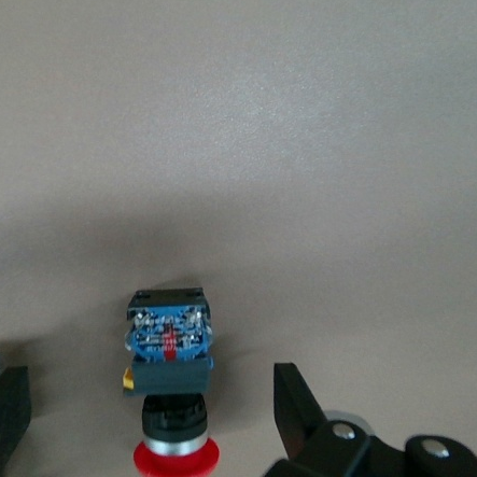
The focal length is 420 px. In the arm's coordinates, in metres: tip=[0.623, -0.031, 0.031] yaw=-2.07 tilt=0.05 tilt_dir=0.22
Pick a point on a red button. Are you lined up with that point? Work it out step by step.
Red button: at (177, 460)
Going straight down, the gripper lands at: (153, 361)
Error right in the image ≈ 0.009 m
Error up in the image ≈ -0.046 m
Image right, in the arm's axes = (cos(yaw), sin(yaw)) = (cos(-2.07), sin(-2.07)) = (-0.479, -0.878)
Image up, in the arm's axes = (-sin(yaw), cos(yaw)) = (0.878, -0.479)
Move = error right × image right + error up × image up = 0.009 × (-0.479, -0.878) + (-0.046) × (0.878, -0.479) = (-0.045, 0.014) m
New position = tip + move = (0.623, -0.031) + (-0.045, 0.014) = (0.578, -0.017) m
Length of the move = √((-0.045)² + 0.014²) = 0.047 m
Lined up (within 0.02 m)? 0.047 ≥ 0.02, so no
